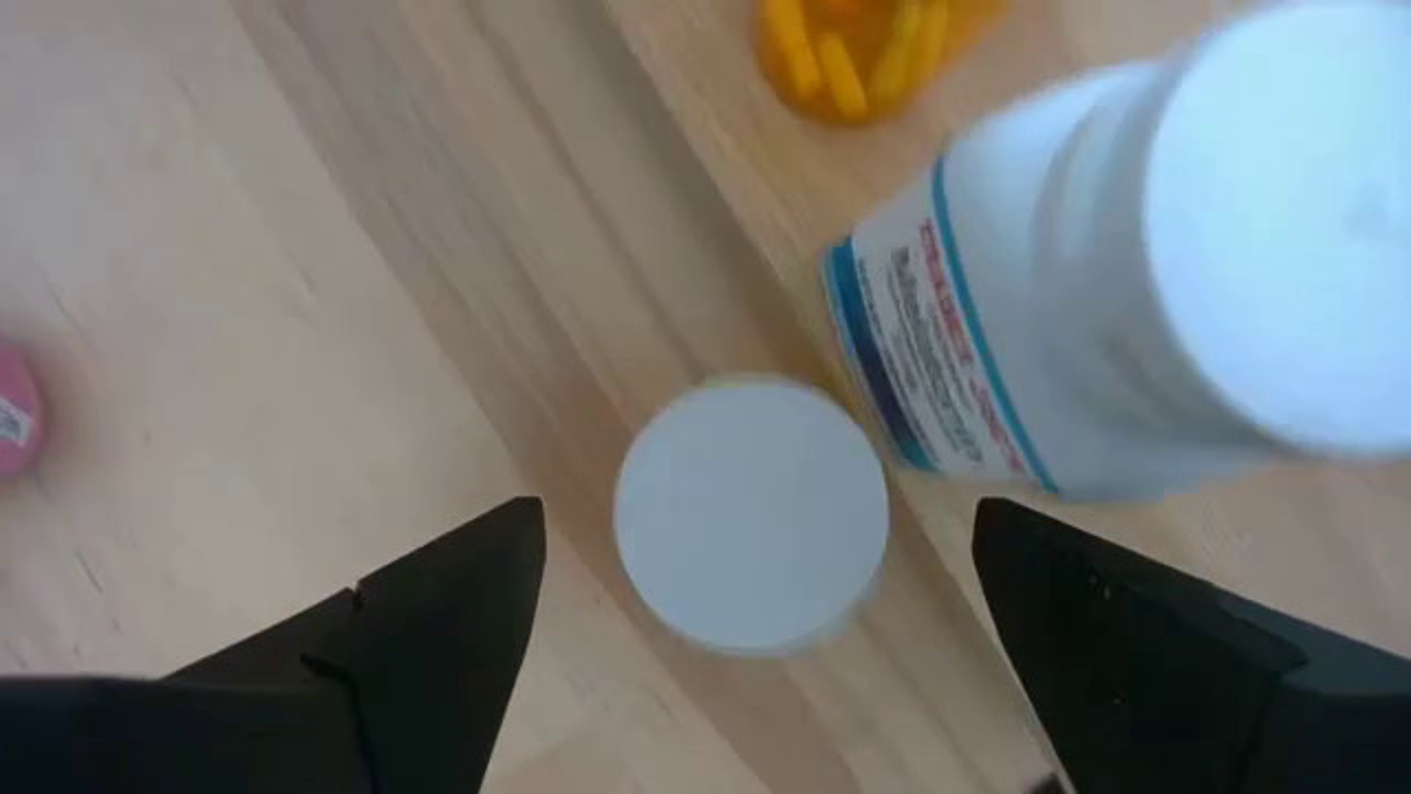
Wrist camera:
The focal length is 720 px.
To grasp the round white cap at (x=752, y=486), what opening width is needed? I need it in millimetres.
44 mm
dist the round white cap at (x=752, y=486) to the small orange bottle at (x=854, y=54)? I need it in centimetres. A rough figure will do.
8 cm
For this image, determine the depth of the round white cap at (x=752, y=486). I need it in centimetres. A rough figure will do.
11 cm
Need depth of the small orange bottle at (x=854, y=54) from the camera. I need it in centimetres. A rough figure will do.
13 cm
